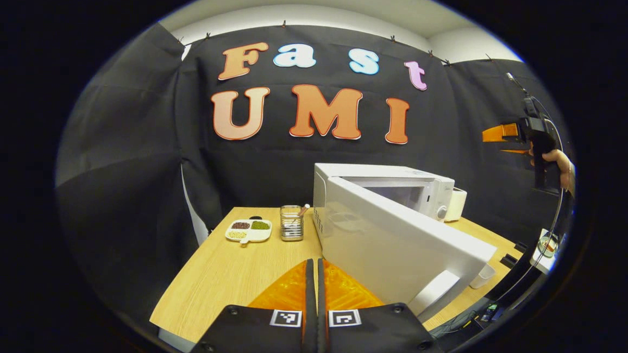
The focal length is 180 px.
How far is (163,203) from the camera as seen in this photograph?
0.630 m

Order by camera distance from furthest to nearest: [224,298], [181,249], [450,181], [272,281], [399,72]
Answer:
1. [399,72]
2. [181,249]
3. [450,181]
4. [272,281]
5. [224,298]

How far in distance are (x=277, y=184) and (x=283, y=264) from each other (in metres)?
0.565

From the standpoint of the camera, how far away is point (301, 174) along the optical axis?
2.961 feet

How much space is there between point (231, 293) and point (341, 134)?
86.9 cm

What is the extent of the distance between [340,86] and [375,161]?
20.18 inches

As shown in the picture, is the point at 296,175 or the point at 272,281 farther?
the point at 296,175

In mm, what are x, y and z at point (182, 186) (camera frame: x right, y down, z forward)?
(-775, 48, 815)

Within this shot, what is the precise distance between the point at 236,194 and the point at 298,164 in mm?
411

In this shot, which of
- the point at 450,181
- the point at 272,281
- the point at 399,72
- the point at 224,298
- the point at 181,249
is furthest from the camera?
the point at 399,72

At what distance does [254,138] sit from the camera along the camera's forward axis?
844 millimetres

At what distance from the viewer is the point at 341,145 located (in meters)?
0.886

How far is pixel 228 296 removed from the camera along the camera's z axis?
252 millimetres

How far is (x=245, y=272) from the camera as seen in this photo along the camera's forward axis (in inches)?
13.52

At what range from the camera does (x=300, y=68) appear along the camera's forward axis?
2.560 feet

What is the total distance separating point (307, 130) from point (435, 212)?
70.2 cm

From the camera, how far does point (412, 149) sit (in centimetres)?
95.1

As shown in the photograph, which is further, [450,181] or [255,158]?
[255,158]

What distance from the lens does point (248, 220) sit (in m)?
0.624

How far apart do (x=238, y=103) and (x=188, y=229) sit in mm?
894

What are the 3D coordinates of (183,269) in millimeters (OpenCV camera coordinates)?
(-340, 266, 290)

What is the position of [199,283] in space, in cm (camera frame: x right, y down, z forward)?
(-27.1, 27.8, 26.5)

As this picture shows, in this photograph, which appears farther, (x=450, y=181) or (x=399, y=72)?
(x=399, y=72)
